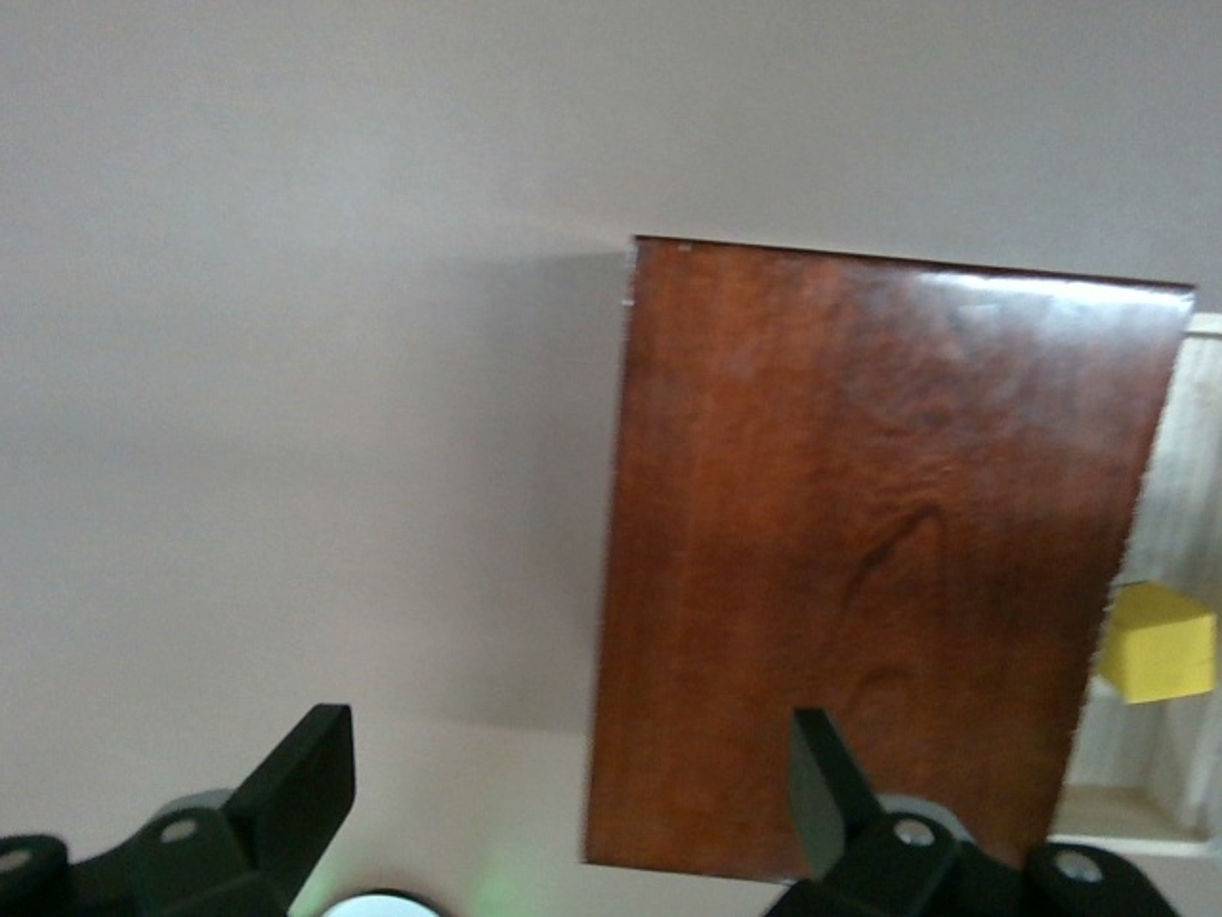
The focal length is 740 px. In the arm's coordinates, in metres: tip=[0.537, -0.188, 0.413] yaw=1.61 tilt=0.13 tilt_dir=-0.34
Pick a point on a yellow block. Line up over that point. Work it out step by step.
Yellow block: pixel (1159, 648)
Where the gripper would land: (615, 505)
Gap right in the image ≈ 0.305 m
Gap up in the image ≈ -0.097 m
Image right, in the arm's axes = (cos(yaw), sin(yaw)) = (cos(1.61), sin(1.61)) = (-0.039, 0.999)
Image up, in the arm's axes = (-sin(yaw), cos(yaw)) = (-0.999, -0.039)
Move = gap right × image right + gap up × image up = 0.305 × (-0.039, 0.999) + (-0.097) × (-0.999, -0.039) = (0.085, 0.308) m
Goal = tip + move = (0.537, -0.188) + (0.085, 0.308) = (0.622, 0.120) m
Distance to move = √(0.085² + 0.308²) = 0.320 m
Lined up before moving (within 0.02 m)? 0.320 ≥ 0.02, so no
